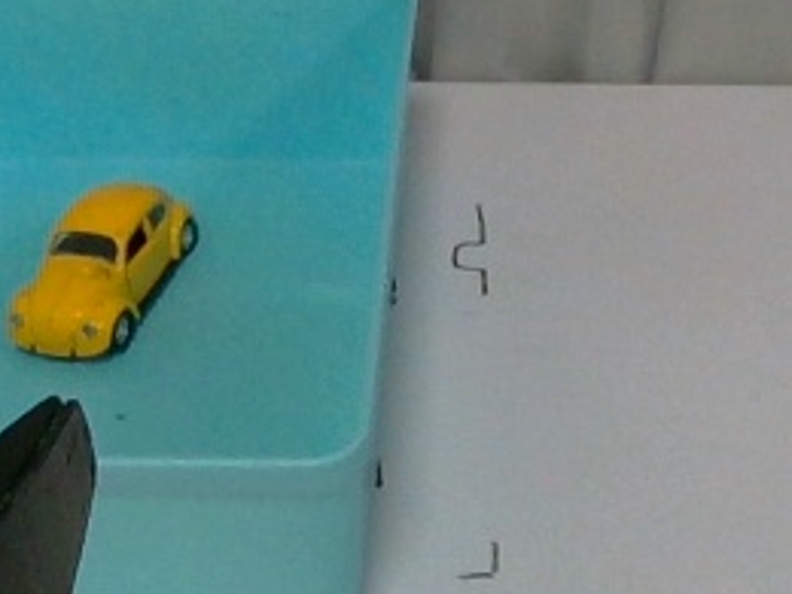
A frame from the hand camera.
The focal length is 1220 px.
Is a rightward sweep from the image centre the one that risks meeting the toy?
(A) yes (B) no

B

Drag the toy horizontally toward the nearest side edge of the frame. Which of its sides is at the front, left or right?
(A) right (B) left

B

